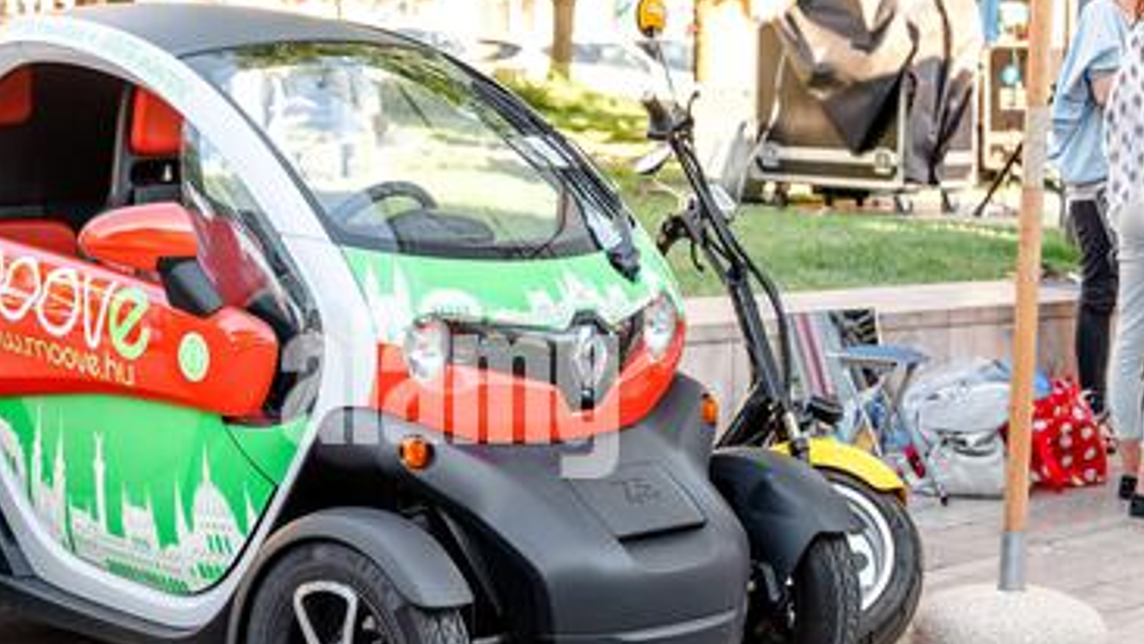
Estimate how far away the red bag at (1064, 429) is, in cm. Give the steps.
Edges: (1067, 379), (1067, 489)
Real size: about 38.9 cm
Apparent size = 489 - 379 = 110 px
Focal length: about 2490 px
Depth = focal length * real size / apparent size = 2490 * 38.9 / 110 = 880.6 cm
